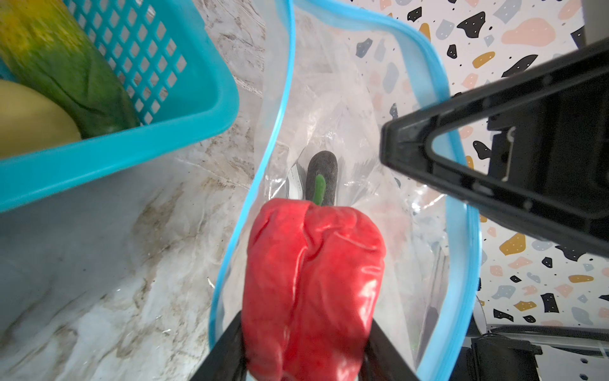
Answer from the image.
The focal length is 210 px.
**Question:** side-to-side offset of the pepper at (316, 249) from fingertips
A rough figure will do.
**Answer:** right 6 millimetres

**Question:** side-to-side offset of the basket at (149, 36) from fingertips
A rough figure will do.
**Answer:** left 96 millimetres

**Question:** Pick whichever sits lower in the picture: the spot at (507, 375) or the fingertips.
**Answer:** the spot at (507, 375)

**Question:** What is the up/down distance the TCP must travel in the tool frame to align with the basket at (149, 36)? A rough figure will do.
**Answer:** up 114 millimetres

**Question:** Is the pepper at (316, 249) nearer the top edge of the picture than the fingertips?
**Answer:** yes

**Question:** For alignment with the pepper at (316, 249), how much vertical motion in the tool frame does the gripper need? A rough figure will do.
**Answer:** up 39 millimetres

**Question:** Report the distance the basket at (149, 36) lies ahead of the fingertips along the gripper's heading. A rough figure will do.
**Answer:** 108 millimetres

